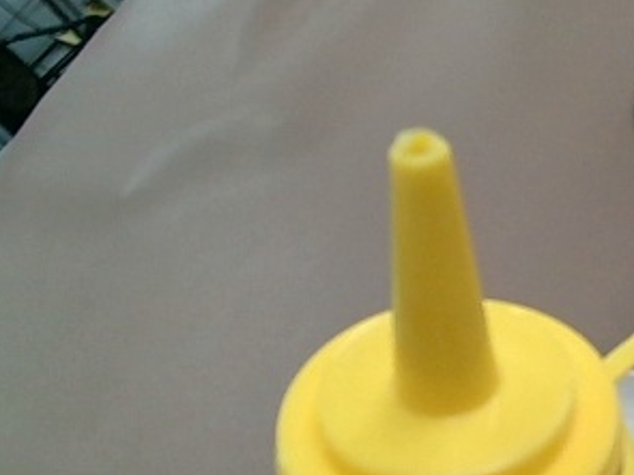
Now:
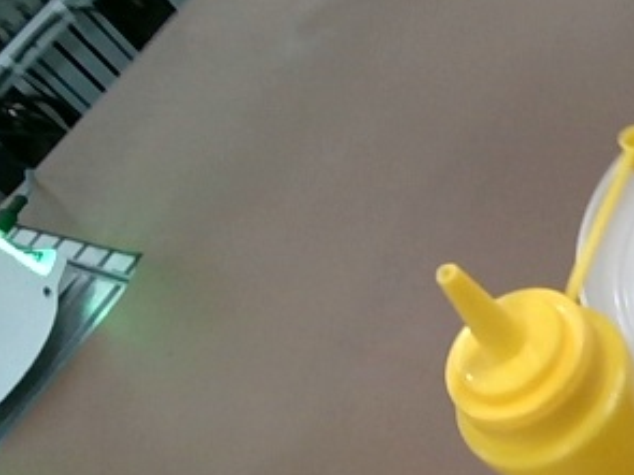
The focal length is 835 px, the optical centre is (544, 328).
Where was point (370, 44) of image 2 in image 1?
[204, 233]
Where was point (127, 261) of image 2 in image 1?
out of view
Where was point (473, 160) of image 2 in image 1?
hidden
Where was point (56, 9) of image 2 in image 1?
out of view
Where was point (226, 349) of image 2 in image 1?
out of view
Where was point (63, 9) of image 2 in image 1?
out of view
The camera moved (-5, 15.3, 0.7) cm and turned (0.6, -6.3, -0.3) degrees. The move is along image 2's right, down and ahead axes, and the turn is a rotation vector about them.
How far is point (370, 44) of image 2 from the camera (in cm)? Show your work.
Same point in image 1: (204, 233)
Lens distortion: small
Without the rotation = (204, 233) rotated by (-0.6, 6.3, 0.3) degrees = (308, 244)
Shift in y = 244 − 44 = 200 px
Pixels from centre = 244 − 328 = -84 px
Depth = (focal length × move down − pixels from centre × move ahead) / shift = (835 × 15.3 − (-84) × 0.7) / 200 = (12775.5 − (-58.8)) / 200 = 12834.3 / 200 = 64.2 cm
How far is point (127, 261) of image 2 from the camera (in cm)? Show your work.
Same point in image 1: out of view, so can't triangulate
Depth by eye ≈ 59.9 cm
